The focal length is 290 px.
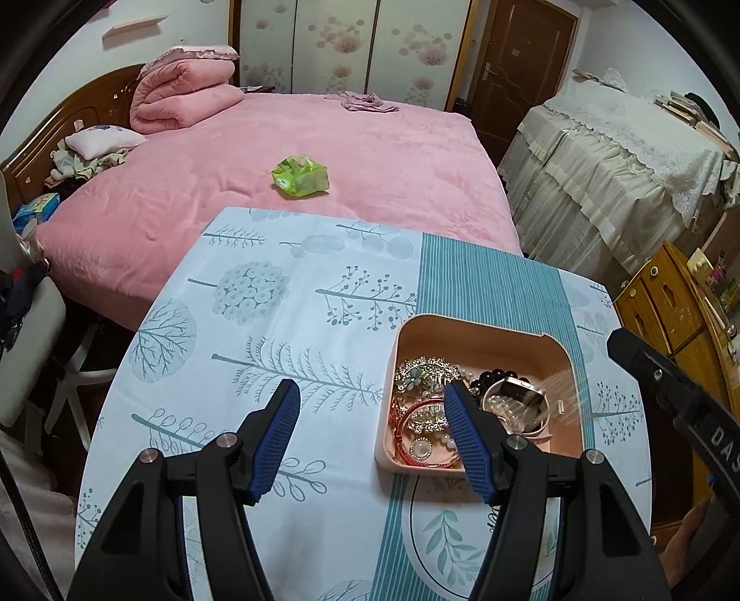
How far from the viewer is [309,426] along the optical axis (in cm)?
21.4

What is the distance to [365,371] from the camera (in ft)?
0.819

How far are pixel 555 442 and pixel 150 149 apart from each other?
159.4 cm

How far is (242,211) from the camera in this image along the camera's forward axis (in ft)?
1.227

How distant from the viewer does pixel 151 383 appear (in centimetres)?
21.0

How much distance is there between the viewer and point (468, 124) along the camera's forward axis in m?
1.305

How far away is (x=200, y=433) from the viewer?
194 mm

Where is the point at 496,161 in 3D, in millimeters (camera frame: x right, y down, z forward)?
(1356, -1618, 2491)

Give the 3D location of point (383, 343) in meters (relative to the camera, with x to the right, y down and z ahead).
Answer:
(0.015, 0.028, 0.269)

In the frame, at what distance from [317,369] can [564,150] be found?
1589mm

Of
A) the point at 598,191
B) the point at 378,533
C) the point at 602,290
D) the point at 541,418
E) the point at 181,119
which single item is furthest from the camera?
the point at 181,119

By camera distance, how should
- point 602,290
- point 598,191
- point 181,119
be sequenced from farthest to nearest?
point 181,119, point 598,191, point 602,290

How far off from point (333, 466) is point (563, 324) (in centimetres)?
32.5

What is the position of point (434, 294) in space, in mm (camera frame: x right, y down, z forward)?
(75, -22, 314)

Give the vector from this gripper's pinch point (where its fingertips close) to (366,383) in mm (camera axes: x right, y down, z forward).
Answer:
(-1, 26, 112)

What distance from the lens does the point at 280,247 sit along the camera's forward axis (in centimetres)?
33.2

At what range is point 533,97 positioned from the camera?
1.908 m

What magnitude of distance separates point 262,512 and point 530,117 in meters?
2.367

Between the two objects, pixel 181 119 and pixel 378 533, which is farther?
pixel 181 119

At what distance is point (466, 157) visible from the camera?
0.913 meters

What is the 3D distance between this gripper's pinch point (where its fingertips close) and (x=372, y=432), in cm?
10.6

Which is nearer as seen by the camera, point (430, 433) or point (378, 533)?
point (378, 533)

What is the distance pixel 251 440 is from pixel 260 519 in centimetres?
14.7

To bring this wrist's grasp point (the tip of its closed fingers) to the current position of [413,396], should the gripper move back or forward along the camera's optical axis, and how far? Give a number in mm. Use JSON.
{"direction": "forward", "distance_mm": 96}

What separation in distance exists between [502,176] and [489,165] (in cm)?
138.2

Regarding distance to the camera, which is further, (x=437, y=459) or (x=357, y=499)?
(x=437, y=459)

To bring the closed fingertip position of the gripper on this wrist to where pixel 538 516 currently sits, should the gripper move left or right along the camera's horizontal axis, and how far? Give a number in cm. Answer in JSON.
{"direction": "right", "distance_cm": 4.0}
